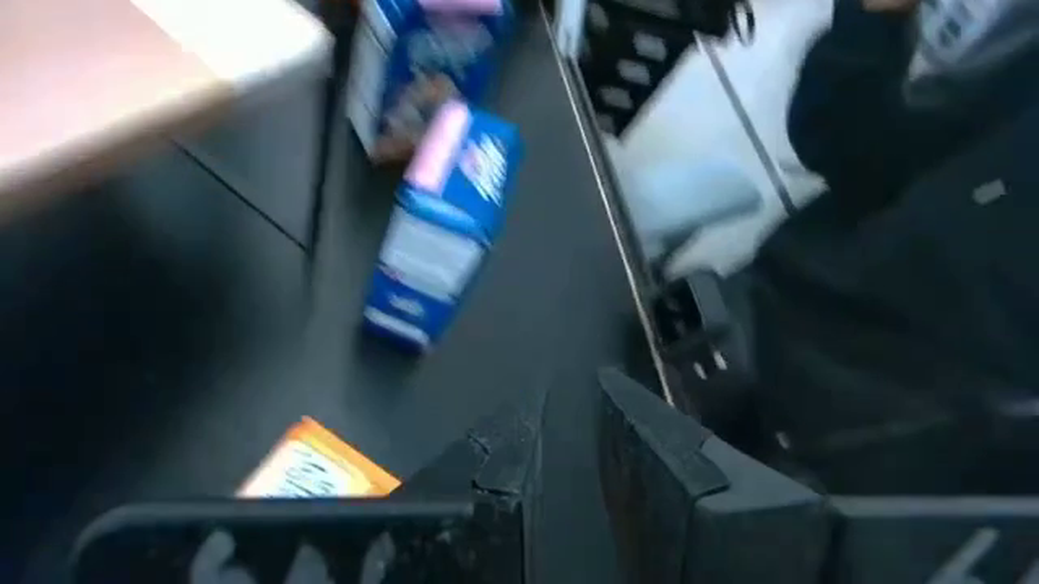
Hey, in this wrist-cam shot, is the orange box located at (315, 468) down or up from the blue cereal box located at (448, 213)?
=> Down
Which way, closer to the camera or farther from it, must the orange box located at (315, 468) be carried to arrive at the blue cereal box located at (448, 213)?
=> Farther
Is the blue cereal box located at (448, 213) too big across to fit between gripper fingers set to 3 centimeters?
=> Yes
Right or left: which way would the orange box located at (315, 468) need to move to be horizontally centred in the frame?
=> Right
